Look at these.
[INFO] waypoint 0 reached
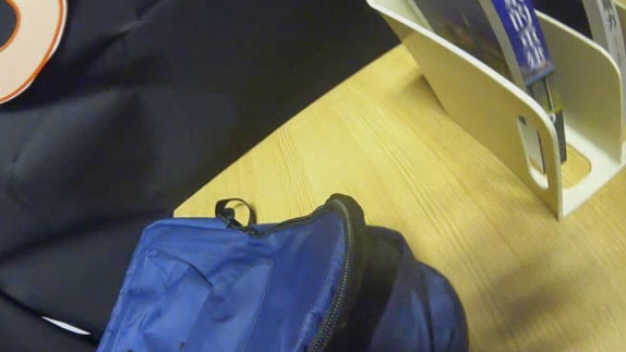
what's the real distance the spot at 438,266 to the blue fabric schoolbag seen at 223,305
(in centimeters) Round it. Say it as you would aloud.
Twenty-one centimetres.

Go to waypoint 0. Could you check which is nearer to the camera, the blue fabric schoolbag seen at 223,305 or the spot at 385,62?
The blue fabric schoolbag seen at 223,305.

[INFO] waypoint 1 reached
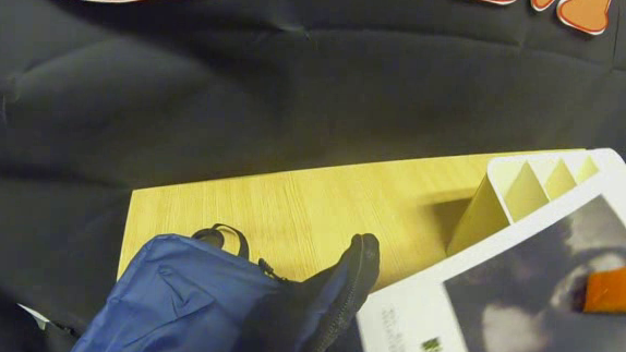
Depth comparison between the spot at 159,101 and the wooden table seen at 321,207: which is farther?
The wooden table seen at 321,207.

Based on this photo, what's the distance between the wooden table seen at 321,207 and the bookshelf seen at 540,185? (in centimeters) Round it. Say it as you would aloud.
Thirty-six centimetres.

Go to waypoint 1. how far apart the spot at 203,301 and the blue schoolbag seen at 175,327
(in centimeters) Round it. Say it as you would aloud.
Five centimetres.

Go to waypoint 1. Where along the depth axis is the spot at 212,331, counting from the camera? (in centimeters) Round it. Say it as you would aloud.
Thirty-two centimetres.

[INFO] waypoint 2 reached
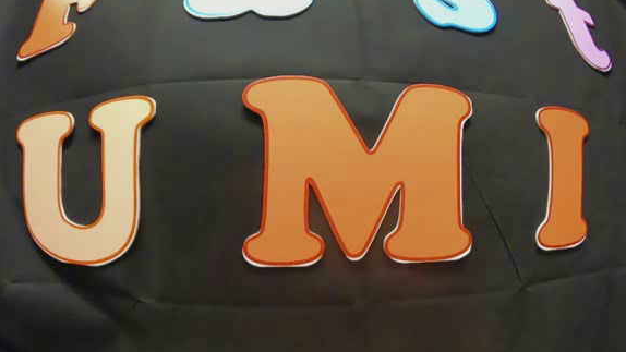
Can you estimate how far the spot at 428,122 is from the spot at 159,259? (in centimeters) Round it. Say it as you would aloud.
Fifty centimetres.

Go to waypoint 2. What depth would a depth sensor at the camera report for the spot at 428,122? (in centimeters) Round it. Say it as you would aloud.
Fifty-four centimetres.

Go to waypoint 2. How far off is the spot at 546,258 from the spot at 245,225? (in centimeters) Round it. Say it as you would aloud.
Fifty-eight centimetres.

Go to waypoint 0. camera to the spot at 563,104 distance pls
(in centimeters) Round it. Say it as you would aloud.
Twenty-two centimetres.

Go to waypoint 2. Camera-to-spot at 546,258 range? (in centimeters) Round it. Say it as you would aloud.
Fifty-six centimetres.

